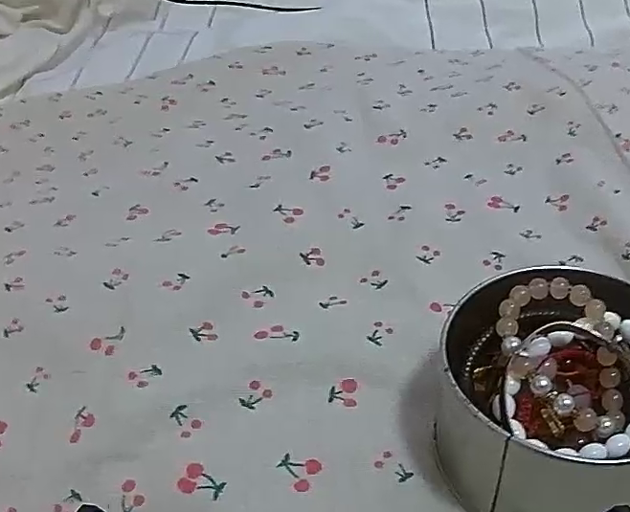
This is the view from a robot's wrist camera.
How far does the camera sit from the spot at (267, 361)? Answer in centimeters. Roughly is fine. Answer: 24 cm
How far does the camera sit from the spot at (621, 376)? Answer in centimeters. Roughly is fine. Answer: 19 cm
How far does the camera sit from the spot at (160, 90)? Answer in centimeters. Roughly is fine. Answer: 48 cm
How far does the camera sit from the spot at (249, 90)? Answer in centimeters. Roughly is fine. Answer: 45 cm
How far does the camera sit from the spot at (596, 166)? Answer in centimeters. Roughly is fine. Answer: 34 cm
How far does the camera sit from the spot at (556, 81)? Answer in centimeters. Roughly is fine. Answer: 41 cm
